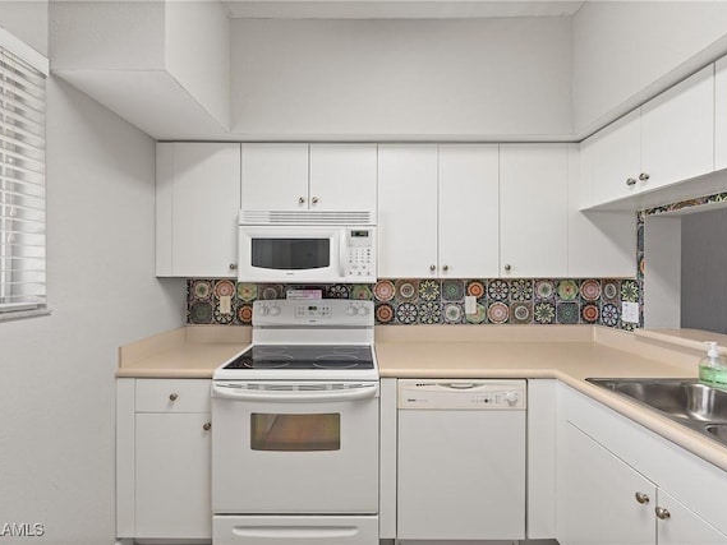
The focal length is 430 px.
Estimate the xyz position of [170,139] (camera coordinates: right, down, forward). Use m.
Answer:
(-0.99, -0.68, 2.19)

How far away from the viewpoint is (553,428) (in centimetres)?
181

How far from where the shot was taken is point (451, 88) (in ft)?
6.92

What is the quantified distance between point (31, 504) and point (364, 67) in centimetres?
220

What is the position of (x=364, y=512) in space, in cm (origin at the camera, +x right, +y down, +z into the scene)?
(1, 101, 180)

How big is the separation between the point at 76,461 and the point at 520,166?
92.7 inches

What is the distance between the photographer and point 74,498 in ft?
5.23

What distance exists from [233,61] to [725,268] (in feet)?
8.41

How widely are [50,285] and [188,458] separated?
902 millimetres

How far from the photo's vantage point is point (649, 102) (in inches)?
65.5

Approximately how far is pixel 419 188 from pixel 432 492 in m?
1.43

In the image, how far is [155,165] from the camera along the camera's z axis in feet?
7.20

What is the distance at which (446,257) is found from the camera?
221cm

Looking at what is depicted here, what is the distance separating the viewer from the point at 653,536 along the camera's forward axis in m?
1.20

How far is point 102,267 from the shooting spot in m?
1.75

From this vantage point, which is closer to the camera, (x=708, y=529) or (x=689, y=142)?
(x=708, y=529)

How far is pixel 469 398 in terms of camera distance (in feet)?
5.91

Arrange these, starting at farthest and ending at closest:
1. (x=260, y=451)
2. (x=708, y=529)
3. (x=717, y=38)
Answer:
(x=260, y=451)
(x=717, y=38)
(x=708, y=529)

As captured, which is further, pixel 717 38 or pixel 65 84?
pixel 65 84

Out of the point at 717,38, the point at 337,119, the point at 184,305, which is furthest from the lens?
the point at 184,305

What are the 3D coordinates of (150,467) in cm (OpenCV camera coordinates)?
(-92, 84, 184)

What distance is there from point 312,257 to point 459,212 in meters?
0.79
